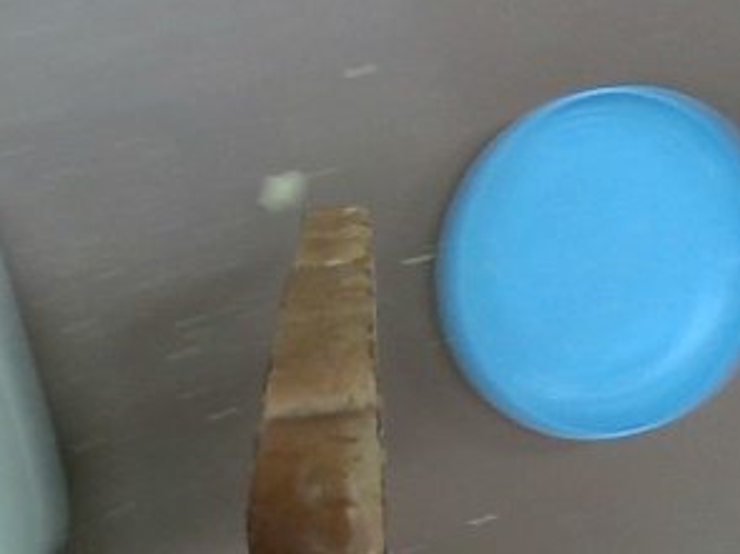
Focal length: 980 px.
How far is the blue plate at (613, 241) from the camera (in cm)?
55.6
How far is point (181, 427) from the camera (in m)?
0.519
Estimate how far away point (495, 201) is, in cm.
53.8
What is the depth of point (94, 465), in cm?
51.1
